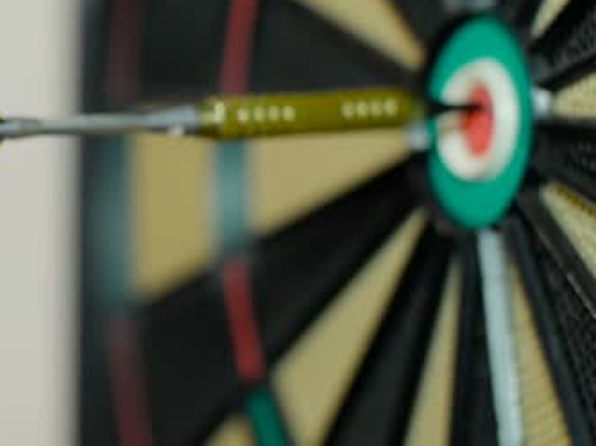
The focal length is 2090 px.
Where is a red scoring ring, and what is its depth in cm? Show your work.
Pixel: (480, 122)
Edge pixels: (478, 154), (480, 85)
Span in the image = sqrt((480 - 478)^2 + (154 - 85)^2) = 69 px
Physical span ≈ 1.2 cm
Distance = focal length * physical span / span in the image = 2090 * 1.2 / 69 = 36.3 cm
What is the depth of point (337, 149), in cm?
41.8
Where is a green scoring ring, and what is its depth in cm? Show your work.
Pixel: (509, 180)
Edge pixels: (475, 228), (485, 17)
Span in the image = sqrt((485 - 475)^2 + (228 - 17)^2) = 211 px
Physical span ≈ 3.6 cm
Distance = focal length * physical span / span in the image = 2090 * 3.6 / 211 = 35.7 cm
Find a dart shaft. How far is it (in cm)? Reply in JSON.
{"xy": [233, 115], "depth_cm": 33.7}
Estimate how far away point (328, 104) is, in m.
0.343
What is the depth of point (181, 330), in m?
0.466
